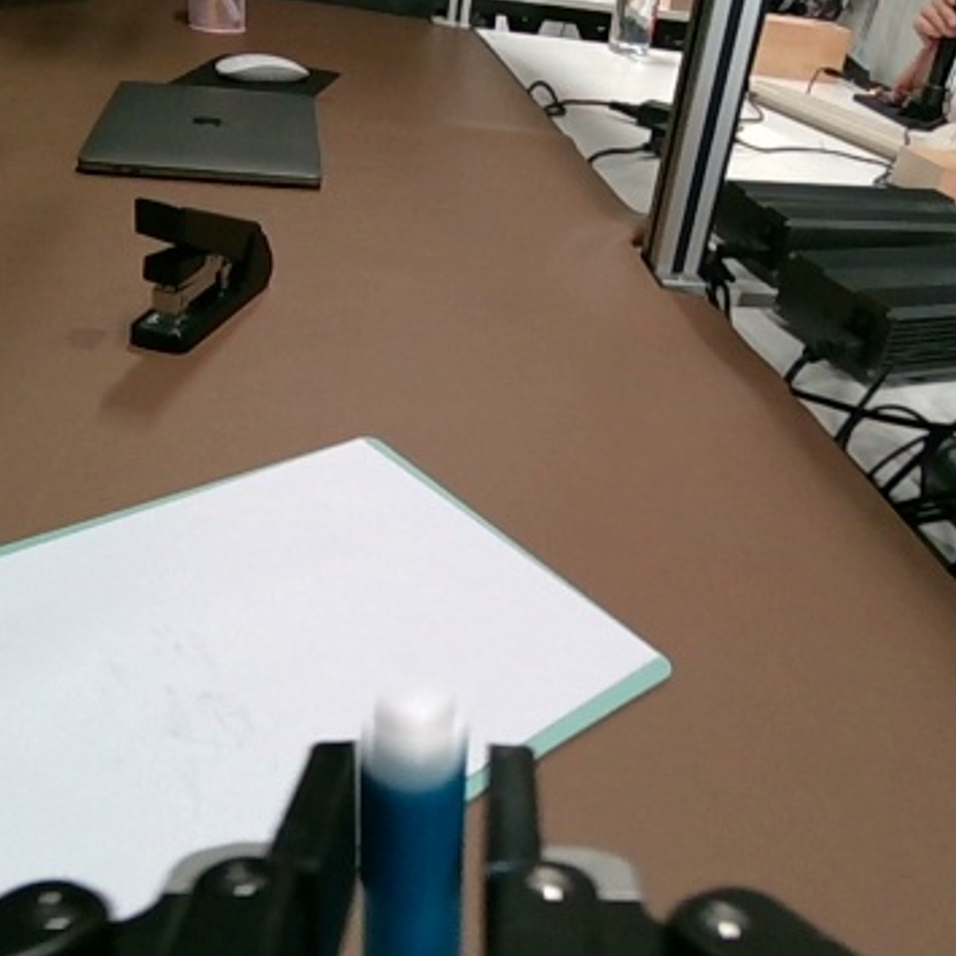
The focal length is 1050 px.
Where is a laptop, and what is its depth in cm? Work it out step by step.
Pixel: (200, 135)
Opposite edges: (95, 125), (318, 140)
Span in pixels = sqrt((318 - 95)**2 + (140 - 125)**2) = 224 px
True span ~ 21.1 cm
Distance from the camera = focal length * true span / span in pixels = 1050 * 21.1 / 224 = 98.9 cm
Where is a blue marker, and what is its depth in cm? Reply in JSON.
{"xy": [413, 857], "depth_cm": 15.3}
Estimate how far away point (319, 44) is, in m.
1.534
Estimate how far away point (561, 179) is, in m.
1.078
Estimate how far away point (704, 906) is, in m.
0.112
